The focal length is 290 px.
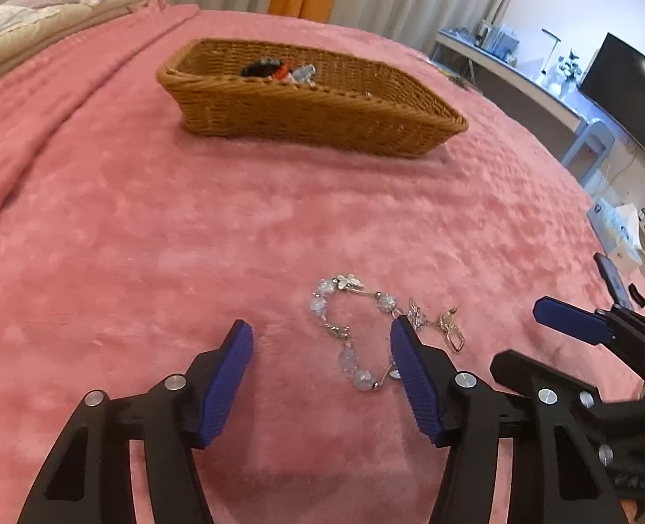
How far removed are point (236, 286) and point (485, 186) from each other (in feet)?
0.96

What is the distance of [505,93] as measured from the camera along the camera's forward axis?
4.892ft

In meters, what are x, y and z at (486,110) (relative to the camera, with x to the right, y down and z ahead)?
(0.456, -0.416, 0.643)

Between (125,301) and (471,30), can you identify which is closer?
(125,301)

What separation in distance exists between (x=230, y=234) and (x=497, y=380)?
15.8 centimetres

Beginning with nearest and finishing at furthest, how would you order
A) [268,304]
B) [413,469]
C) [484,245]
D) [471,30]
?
[413,469]
[268,304]
[484,245]
[471,30]

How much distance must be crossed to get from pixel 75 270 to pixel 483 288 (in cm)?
25.6

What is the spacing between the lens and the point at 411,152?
27.2 centimetres

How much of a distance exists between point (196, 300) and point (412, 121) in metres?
0.22

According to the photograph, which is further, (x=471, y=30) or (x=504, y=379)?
(x=471, y=30)

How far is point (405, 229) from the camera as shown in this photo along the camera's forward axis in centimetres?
20.3

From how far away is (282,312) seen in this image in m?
0.14

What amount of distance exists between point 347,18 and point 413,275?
2120 mm

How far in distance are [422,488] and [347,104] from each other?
0.24 m

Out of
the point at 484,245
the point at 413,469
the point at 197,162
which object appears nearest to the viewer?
the point at 413,469

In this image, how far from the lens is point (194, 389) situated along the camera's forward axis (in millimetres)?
75

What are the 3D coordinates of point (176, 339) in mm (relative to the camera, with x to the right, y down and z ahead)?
(-65, 35, 117)

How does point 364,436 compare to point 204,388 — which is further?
point 364,436

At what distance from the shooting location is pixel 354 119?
0.726 feet

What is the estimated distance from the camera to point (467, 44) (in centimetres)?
138.8

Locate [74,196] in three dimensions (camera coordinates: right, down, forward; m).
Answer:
(-0.169, -0.042, 0.143)

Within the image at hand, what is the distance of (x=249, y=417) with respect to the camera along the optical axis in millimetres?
105

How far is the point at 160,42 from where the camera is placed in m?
0.41
